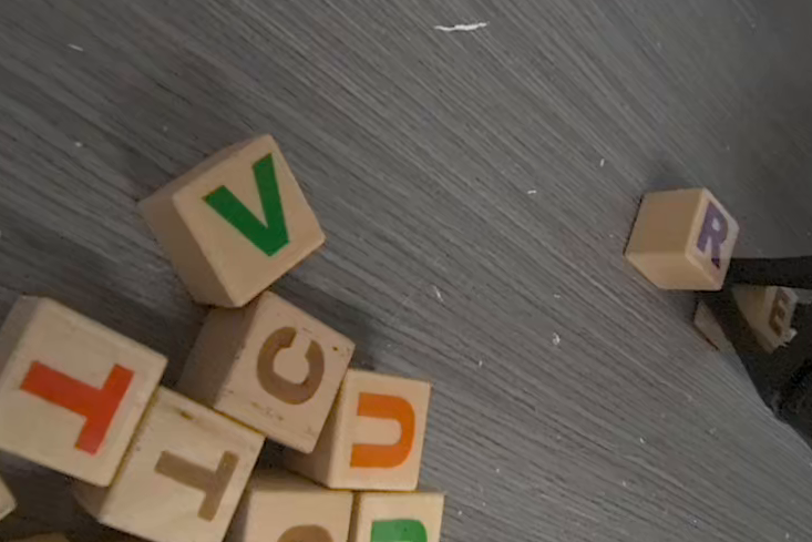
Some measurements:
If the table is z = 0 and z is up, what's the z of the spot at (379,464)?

Approx. 1.2 inches

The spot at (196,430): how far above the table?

Approx. 1.2 inches

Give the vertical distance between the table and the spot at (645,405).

Approx. 0.0 inches

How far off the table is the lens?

Approx. 7.6 inches

